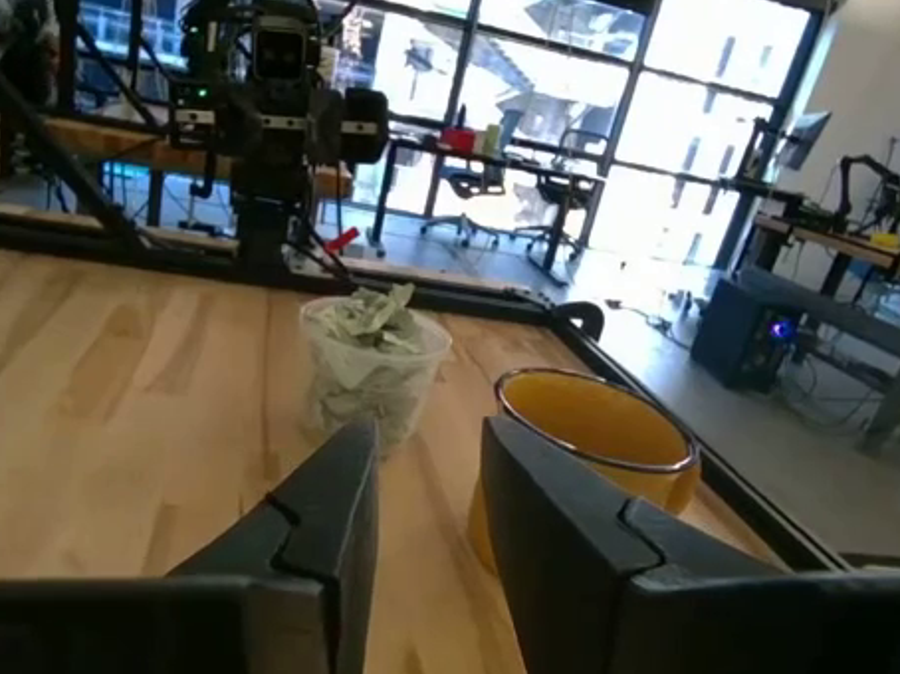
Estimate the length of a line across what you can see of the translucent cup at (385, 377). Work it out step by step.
Physical size ~ 8.4 cm
Edges: (309, 352), (427, 392)
Size in the image = sqrt((427 - 309)**2 + (392 - 352)**2) = 125 px
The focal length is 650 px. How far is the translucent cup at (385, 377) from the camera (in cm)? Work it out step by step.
Distance from the camera = focal length * physical size / size in the image = 650 * 8.4 / 125 = 43.7 cm
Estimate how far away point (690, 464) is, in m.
0.32
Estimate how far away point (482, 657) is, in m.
0.30
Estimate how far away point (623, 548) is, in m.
0.06
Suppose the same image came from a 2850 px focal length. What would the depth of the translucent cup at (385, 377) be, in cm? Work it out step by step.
Distance from the camera = focal length * physical size / size in the image = 2850 * 8.4 / 125 = 191.5 cm
